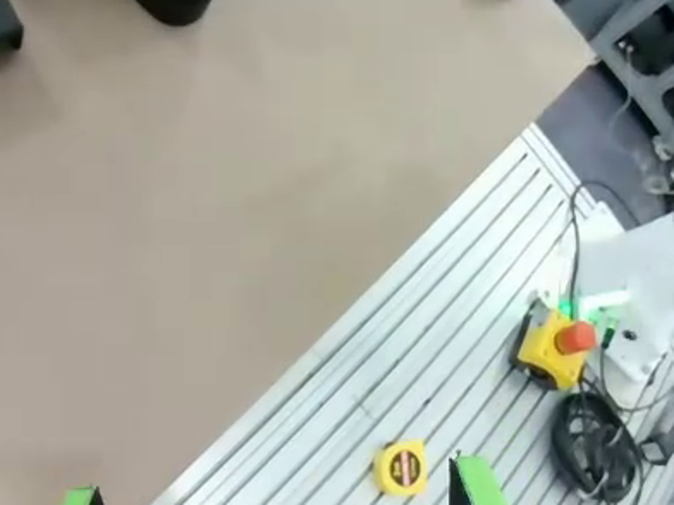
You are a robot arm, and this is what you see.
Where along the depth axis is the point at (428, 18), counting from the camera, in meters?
about 0.713 m

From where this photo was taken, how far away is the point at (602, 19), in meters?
about 2.559 m

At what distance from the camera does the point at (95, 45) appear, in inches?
about 20.4 in

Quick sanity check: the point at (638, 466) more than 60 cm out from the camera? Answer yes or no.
yes

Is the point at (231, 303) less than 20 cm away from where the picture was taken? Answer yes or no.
no

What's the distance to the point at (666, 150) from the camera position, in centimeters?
about 241.4 cm

